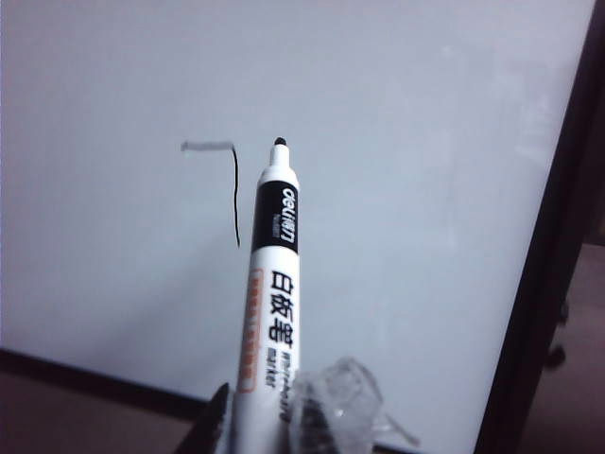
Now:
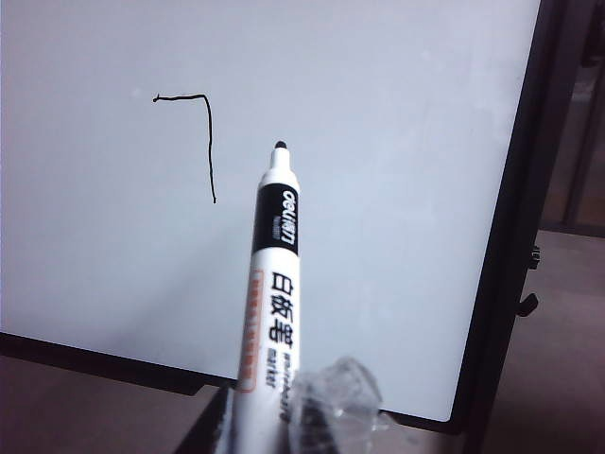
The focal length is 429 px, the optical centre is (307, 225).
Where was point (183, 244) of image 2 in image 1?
[206, 282]
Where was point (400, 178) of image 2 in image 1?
[426, 228]
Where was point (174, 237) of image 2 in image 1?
[197, 275]
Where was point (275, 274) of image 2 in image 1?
moved
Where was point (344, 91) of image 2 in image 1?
[372, 141]
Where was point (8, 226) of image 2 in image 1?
[36, 256]
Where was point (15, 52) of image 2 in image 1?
[45, 92]
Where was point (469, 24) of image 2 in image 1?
[502, 80]
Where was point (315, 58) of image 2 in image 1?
[343, 108]
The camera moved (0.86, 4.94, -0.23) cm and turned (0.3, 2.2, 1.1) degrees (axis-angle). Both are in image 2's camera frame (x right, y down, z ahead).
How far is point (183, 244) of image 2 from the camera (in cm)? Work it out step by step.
Same point in image 1: (206, 282)
Lens distortion: small
With the camera's turn undone = (206, 282) rotated by (-0.3, -2.2, -1.1) degrees = (190, 287)
Shift in y = 287 − 244 = 43 px
Pixels from centre = 287 − 225 = 62 px
Depth = (focal length × move down − pixels from centre × move ahead) ÷ shift = (429 × 4.94 − 62 × (-0.23)) ÷ 43 = (2119.26 − (-14.26)) ÷ 43 = 2133.52 ÷ 43 = 49.6 cm
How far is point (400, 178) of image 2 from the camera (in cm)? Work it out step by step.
Same point in image 1: (426, 228)
Lens distortion: small
With the camera's turn undone = (426, 228) rotated by (-0.3, -2.2, -1.1) degrees = (409, 228)
Shift in y = 228 − 178 = 50 px
Pixels from centre = 228 − 225 = 3 px
Depth = (focal length × move down − pixels from centre × move ahead) ÷ shift = (429 × 4.94 − 3 × (-0.23)) ÷ 50 = (2119.26 − (-0.69)) ÷ 50 = 2119.95 ÷ 50 = 42.4 cm
